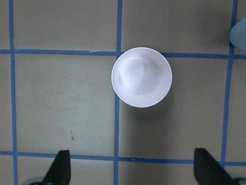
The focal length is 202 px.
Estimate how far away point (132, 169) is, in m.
0.47
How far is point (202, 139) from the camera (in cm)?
45.4
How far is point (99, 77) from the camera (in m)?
0.46
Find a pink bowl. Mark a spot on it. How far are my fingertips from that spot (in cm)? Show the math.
Where the fingertips would meet: pixel (130, 153), depth ≈ 16.0 cm
Pink bowl: pixel (141, 76), depth ≈ 44.6 cm
Ahead = object depth - fingertip depth = 44.6 - 16.0 = 28.6 cm
Right of the fingertips ≈ 4.5 cm
Down from the fingertips ≈ -6.4 cm
Straight-line distance = √(ahead² + right² + down²) = √(28.6² + 4.5² + (-6.4)²) = 29.7 cm
